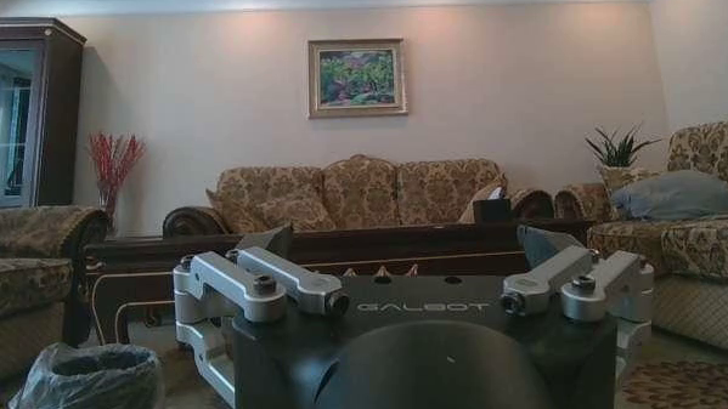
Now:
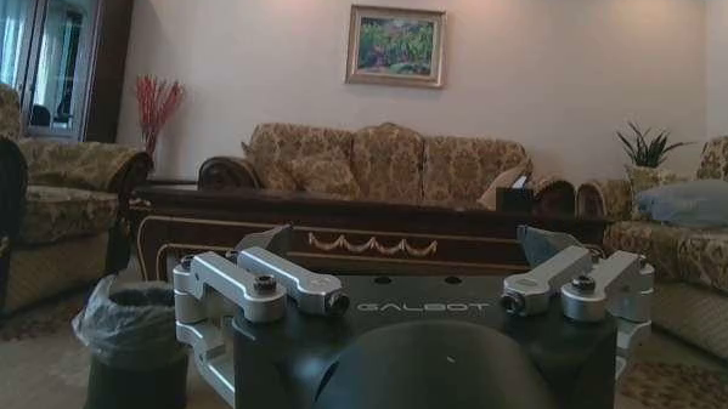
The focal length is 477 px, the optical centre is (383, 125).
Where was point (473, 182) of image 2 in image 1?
[450, 205]
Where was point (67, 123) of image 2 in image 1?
[19, 194]
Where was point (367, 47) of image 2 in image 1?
[328, 82]
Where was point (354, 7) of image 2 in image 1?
[311, 43]
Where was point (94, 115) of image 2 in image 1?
[45, 181]
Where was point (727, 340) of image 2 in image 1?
[725, 329]
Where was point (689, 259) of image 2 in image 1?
[674, 250]
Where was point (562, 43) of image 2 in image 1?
[520, 57]
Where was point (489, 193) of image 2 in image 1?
[467, 213]
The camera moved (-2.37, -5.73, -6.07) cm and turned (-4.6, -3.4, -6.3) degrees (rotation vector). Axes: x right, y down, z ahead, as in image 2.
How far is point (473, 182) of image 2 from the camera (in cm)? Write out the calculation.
Same point in image 1: (450, 205)
Lens distortion: small
Corrected for the turn = (450, 205) rotated by (4.6, 3.4, 6.3) degrees = (471, 175)
Shift in y = 175 - 182 = -7 px, too small to triangulate
Depth by eye ≈ 321.4 cm
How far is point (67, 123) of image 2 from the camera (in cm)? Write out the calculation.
Same point in image 1: (19, 194)
Lens distortion: small
Corrected for the turn = (19, 194) rotated by (4.6, 3.4, 6.3) degrees = (60, 116)
Shift in x = 60 - 67 = -7 px, too small to triangulate
Depth by eye ≈ 322.0 cm
